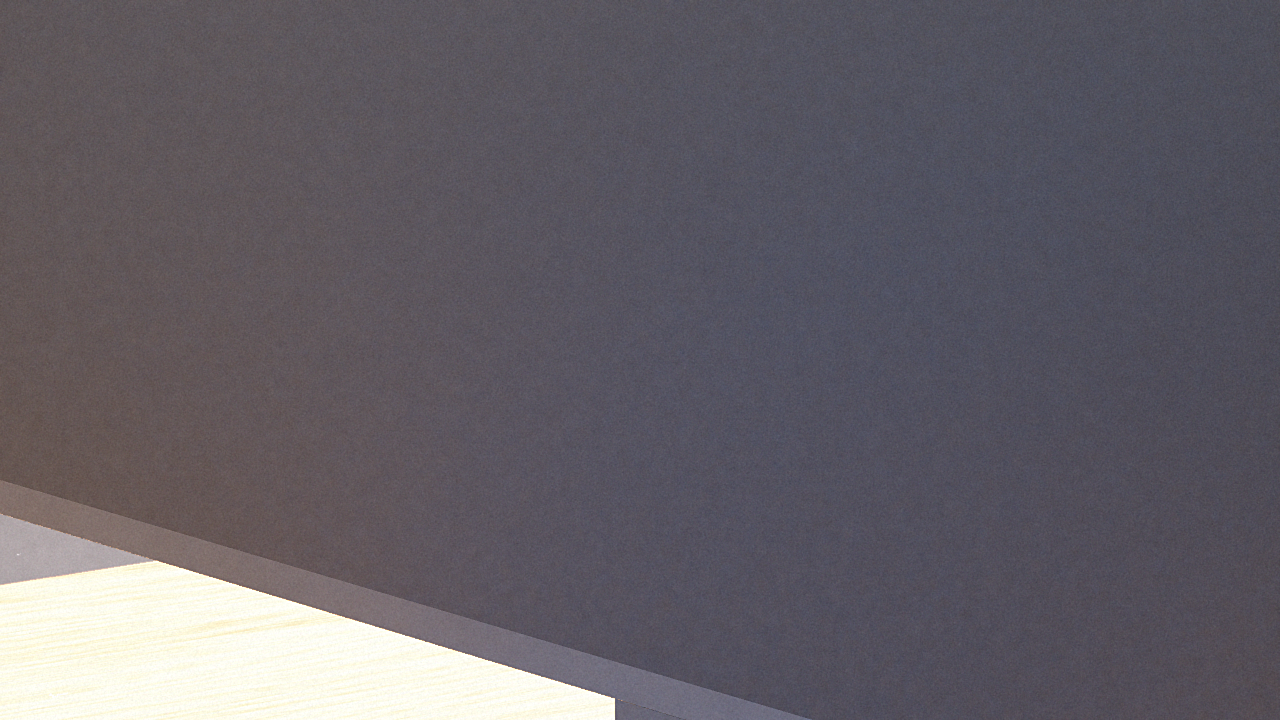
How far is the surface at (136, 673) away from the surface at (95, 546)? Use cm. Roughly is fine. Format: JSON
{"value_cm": 126}
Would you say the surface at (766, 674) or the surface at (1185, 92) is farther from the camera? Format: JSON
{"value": "surface at (766, 674)"}
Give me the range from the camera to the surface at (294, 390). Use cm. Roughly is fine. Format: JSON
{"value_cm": 61}
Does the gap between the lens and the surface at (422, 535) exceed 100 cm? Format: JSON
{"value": false}
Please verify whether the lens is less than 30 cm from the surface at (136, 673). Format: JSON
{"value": false}
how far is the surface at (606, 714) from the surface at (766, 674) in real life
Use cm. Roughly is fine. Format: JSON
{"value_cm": 23}
